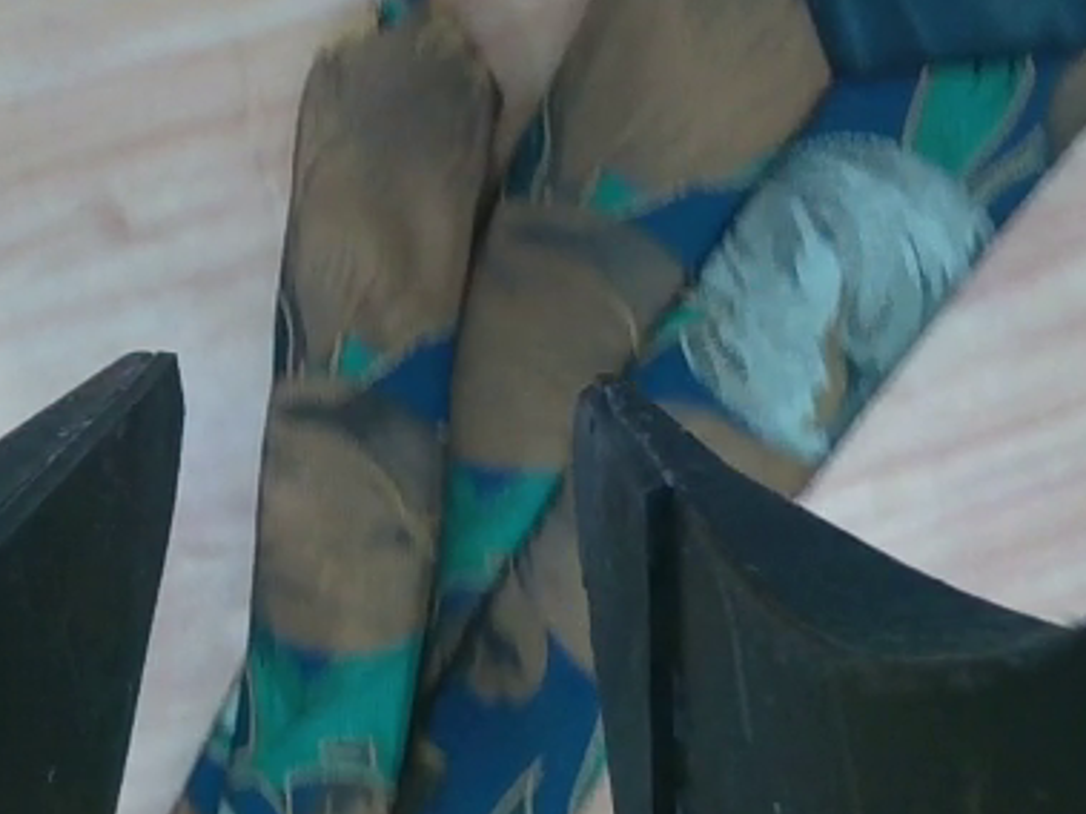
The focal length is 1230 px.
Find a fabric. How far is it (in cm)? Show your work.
Location: (881, 7)
Endpoints: (315, 68), (831, 451)
Size in the image = √((831 − 315)² + (451 − 68)²) = 643 px
True size ≈ 10.6 cm
Distance = focal length × true size ÷ size in the image = 1230 × 10.6 ÷ 643 = 20.3 cm
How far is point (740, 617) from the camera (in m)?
0.072
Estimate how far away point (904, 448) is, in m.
0.212
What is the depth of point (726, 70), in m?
0.195
